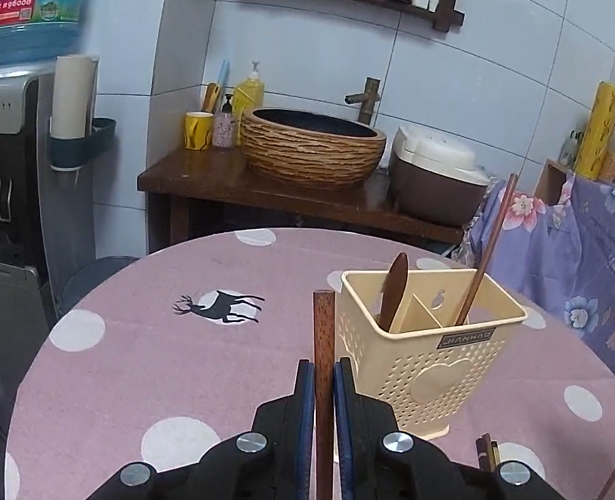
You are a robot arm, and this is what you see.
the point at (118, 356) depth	342 mm
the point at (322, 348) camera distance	115 mm
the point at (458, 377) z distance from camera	267 mm
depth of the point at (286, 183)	885 mm
